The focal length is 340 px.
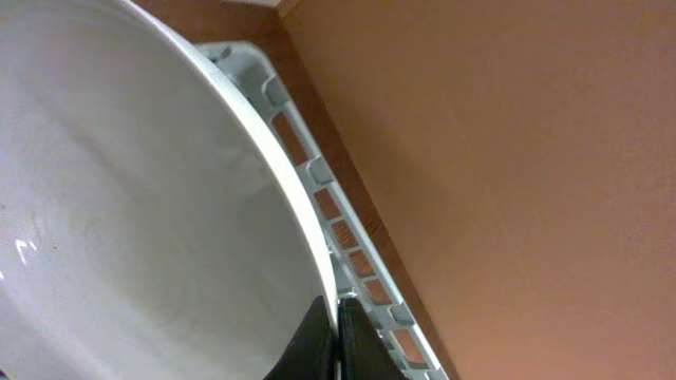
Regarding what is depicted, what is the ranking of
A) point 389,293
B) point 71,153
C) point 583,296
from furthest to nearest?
point 583,296, point 389,293, point 71,153

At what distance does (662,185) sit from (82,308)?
562 millimetres

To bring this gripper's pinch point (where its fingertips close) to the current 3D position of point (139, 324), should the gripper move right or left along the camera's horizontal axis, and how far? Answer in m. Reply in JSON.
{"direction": "left", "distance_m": 0.072}

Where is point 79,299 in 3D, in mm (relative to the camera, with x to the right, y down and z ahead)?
(-94, 41, 125)

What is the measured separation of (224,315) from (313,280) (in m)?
0.040

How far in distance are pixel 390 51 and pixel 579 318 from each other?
48.6 cm

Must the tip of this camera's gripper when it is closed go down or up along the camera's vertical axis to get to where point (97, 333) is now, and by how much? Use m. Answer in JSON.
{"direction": "down", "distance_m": 0.020}

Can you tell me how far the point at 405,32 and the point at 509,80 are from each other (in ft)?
0.547

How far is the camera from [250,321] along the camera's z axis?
11.0 cm

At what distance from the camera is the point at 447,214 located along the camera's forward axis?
55.6cm

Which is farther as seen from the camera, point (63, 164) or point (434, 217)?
point (434, 217)

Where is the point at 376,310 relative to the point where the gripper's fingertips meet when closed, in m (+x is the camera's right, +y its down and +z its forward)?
(0.050, 0.112, 0.317)

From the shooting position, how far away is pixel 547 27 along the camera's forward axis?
1.373ft

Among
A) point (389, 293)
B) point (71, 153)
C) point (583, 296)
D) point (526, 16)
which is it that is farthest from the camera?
point (583, 296)

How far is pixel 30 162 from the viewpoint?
11.0cm

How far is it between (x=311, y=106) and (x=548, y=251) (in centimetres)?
43.1

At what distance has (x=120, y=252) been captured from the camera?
0.390 ft

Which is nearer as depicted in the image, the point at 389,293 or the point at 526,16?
the point at 389,293

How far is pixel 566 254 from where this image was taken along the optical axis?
0.481 m

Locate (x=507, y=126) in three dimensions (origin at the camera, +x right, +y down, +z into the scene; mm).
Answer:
(240, -88, 474)

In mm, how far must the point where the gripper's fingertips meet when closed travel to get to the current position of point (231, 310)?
38

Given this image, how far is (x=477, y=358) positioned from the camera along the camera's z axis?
600 millimetres

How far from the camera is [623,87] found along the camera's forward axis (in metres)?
0.398

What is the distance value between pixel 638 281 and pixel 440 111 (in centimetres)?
34.4

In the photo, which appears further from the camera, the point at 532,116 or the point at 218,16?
the point at 218,16

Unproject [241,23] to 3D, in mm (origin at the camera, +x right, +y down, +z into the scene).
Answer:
(-145, -257, 529)

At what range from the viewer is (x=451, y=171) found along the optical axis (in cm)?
53.2
